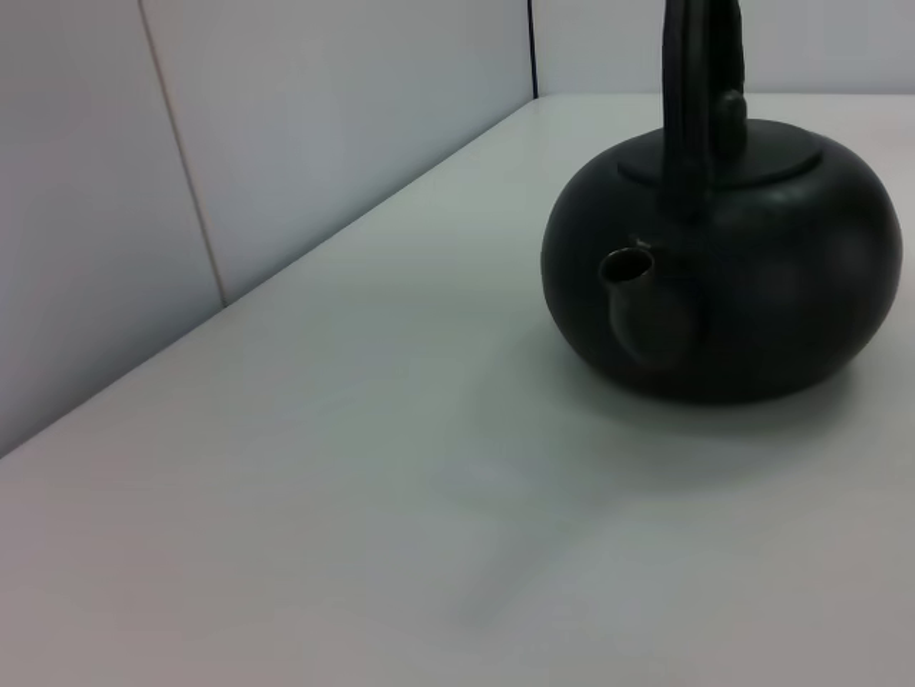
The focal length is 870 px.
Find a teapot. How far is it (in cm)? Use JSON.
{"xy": [744, 279], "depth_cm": 28.8}
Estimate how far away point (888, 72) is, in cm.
64.8
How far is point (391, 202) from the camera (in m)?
0.591
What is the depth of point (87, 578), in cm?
30.2
